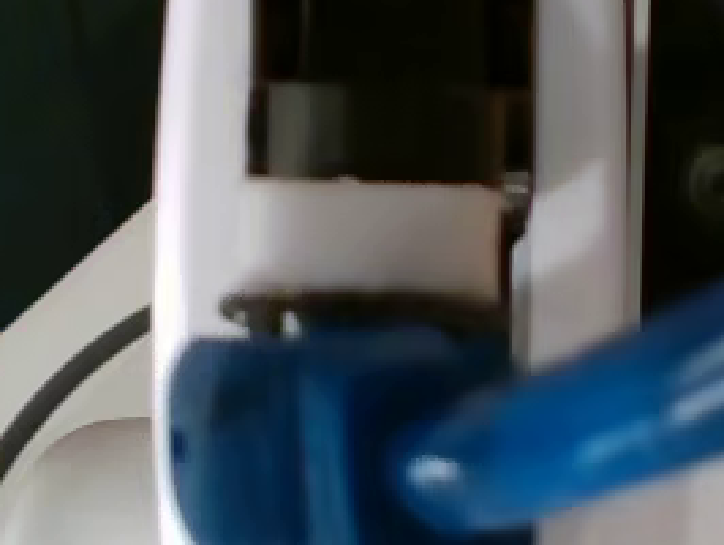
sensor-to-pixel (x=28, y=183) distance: 2.69 metres.
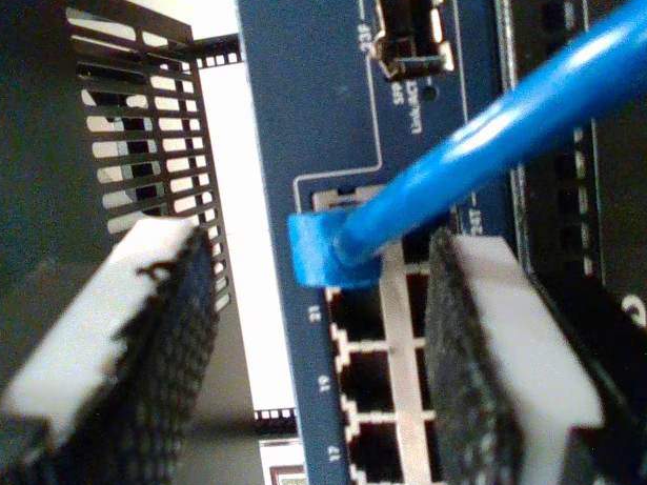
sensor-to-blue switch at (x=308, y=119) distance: 0.12 metres.
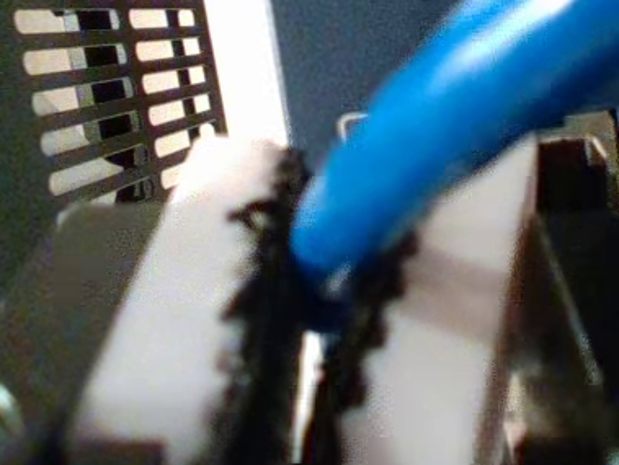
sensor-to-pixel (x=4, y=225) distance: 0.34 metres.
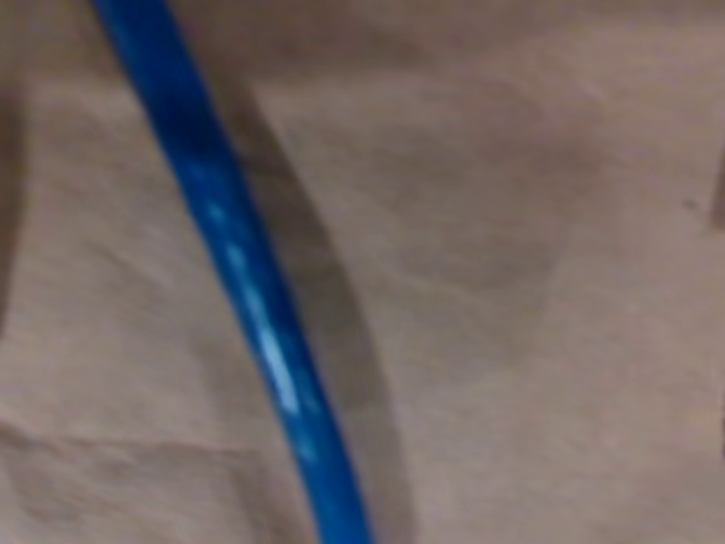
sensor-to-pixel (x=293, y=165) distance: 0.10 metres.
